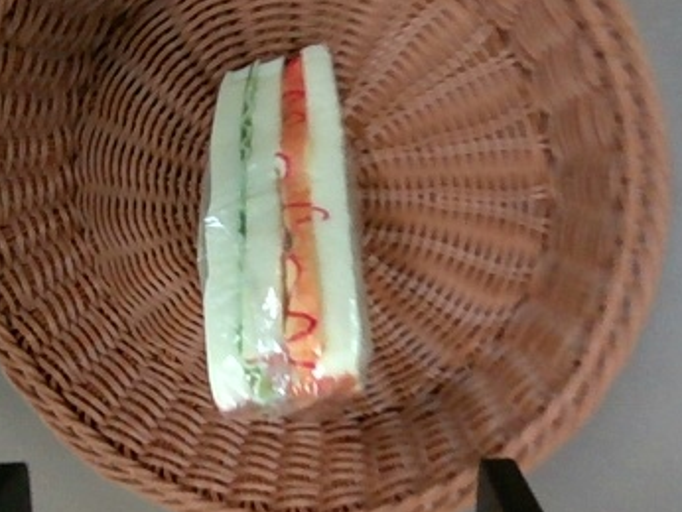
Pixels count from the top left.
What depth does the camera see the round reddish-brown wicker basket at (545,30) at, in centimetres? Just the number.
28.8
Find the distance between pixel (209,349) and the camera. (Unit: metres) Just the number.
0.240
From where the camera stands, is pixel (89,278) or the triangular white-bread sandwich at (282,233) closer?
triangular white-bread sandwich at (282,233)
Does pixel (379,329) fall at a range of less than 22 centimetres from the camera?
No
